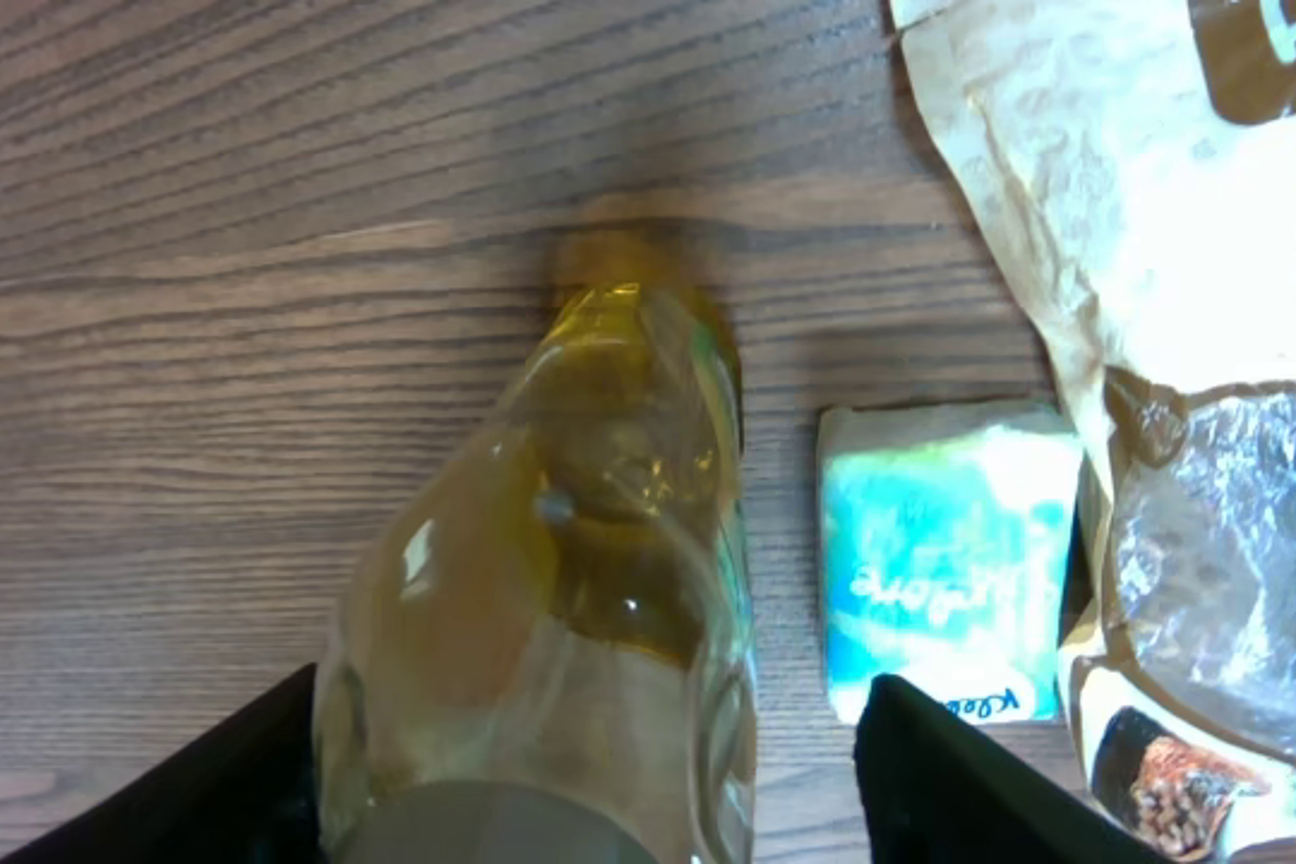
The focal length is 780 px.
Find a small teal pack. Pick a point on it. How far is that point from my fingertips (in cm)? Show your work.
Where the fingertips would meet: at (596, 709), depth: about 9.5 cm
Small teal pack: at (951, 476), depth: about 15.8 cm
Ahead = object depth - fingertip depth = 15.8 - 9.5 = 6.3 cm
Right of the fingertips: about 7.2 cm
Down from the fingertips: about -2.5 cm
Total distance = sqrt(ahead^2 + right^2 + down^2) = sqrt(6.3^2 + 7.2^2 + (-2.5)^2) = 9.9 cm
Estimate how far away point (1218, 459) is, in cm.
14.6
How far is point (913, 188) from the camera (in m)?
0.167
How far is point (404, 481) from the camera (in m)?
0.209
